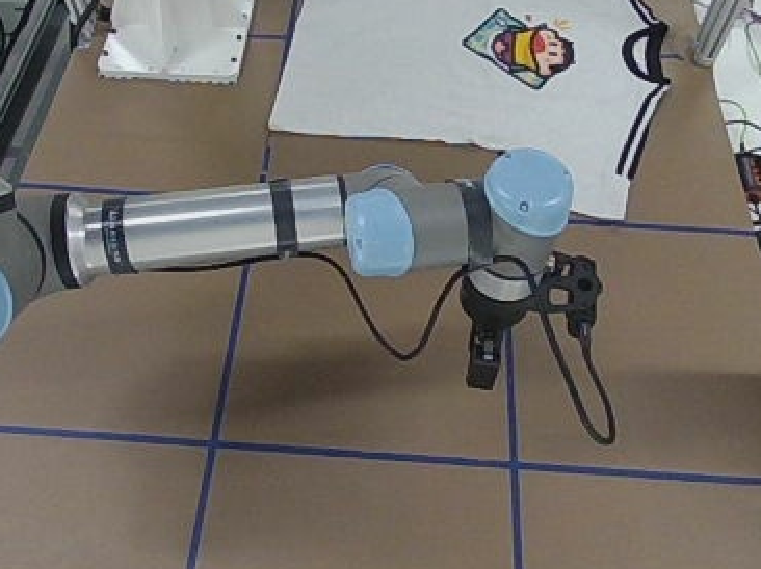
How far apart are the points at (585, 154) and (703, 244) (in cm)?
23.9
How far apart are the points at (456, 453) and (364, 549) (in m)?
0.170
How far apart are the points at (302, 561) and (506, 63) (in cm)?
94.3
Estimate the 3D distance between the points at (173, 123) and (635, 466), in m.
0.919
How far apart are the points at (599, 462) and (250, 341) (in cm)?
50.6
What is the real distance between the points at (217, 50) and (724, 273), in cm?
95.6
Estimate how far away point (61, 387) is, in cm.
106.7
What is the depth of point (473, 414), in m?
1.049
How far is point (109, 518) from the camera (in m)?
0.968
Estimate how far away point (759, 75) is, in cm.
157.0
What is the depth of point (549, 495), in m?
0.981
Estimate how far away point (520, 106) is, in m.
1.373
